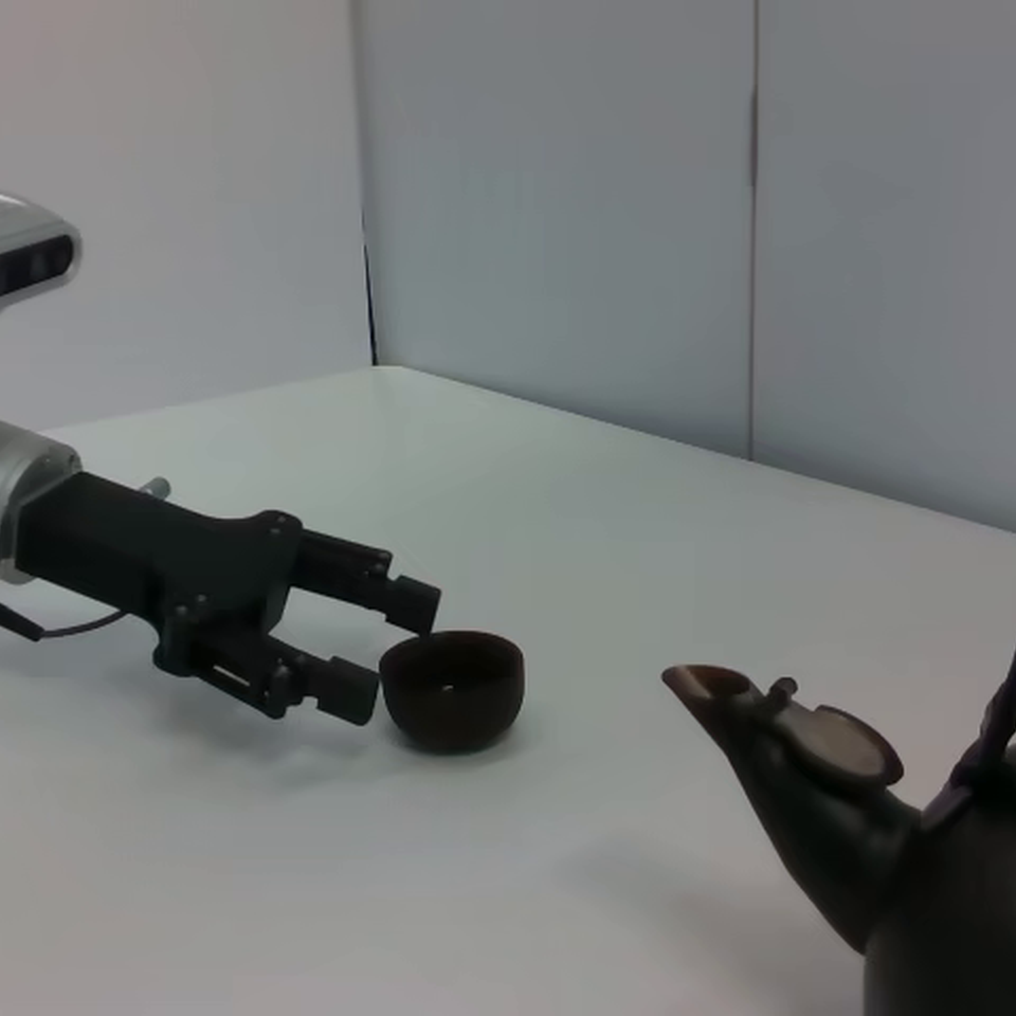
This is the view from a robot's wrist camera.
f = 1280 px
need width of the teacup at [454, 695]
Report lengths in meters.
0.049
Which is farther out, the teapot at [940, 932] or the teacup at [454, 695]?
teacup
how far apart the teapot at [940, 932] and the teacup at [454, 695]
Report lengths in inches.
9.1
